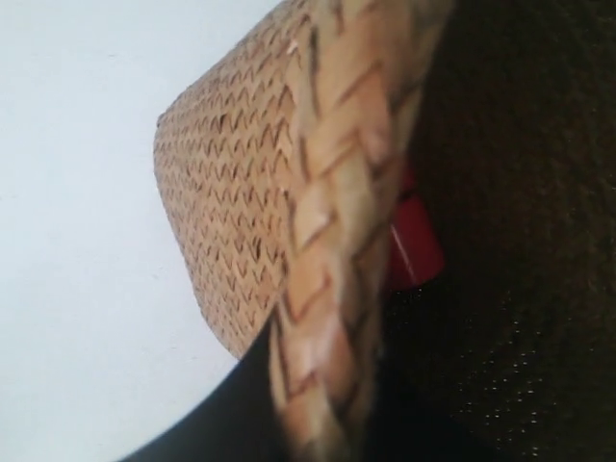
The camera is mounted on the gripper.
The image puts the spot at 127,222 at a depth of 39.4 cm.
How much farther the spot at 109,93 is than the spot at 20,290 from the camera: 6.7 cm.
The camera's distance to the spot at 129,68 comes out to 44.5 cm.
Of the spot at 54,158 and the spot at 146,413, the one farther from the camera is the spot at 54,158.
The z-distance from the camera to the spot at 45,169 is 40.2 cm.
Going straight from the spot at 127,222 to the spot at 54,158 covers 8.7 cm.
